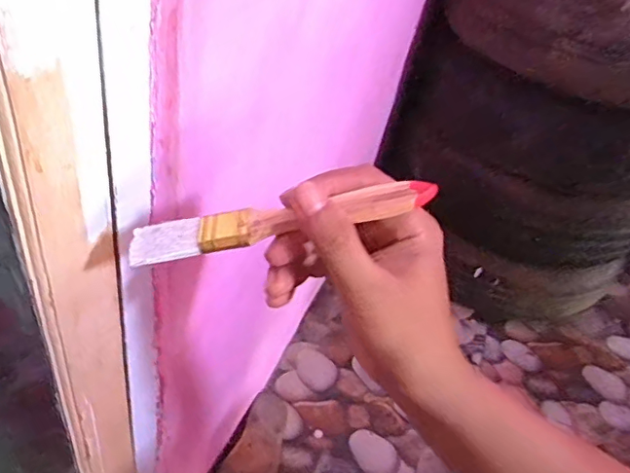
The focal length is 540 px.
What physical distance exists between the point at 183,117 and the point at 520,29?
0.847 metres

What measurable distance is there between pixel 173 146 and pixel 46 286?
0.116 m

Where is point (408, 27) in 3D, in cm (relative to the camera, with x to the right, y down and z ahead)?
(16.6, -39.0, 103.2)

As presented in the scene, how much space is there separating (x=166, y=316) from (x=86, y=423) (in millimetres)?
106

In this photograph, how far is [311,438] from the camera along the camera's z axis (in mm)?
1002

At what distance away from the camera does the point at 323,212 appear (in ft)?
0.892

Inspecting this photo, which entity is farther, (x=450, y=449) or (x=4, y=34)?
(x=450, y=449)

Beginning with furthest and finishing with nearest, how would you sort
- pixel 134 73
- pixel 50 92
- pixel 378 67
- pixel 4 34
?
pixel 378 67
pixel 134 73
pixel 50 92
pixel 4 34

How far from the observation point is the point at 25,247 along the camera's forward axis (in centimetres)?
27.2

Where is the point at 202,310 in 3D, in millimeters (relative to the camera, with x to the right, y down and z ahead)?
(-115, 73, 527)

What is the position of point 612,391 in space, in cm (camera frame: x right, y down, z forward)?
(60.8, 32.3, 121.7)

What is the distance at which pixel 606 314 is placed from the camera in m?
1.353

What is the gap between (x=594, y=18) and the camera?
88.0 cm

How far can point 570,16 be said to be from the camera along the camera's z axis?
35.87 inches

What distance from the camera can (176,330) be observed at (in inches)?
19.14

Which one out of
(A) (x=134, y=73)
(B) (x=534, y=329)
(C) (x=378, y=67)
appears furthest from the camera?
(B) (x=534, y=329)

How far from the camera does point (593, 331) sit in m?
1.324

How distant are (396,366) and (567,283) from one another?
1.156 m

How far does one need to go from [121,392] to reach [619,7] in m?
0.856

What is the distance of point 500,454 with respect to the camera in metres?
0.323

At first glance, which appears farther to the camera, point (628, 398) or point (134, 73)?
point (628, 398)

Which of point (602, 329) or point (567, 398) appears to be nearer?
point (567, 398)

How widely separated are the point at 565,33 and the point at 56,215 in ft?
2.990
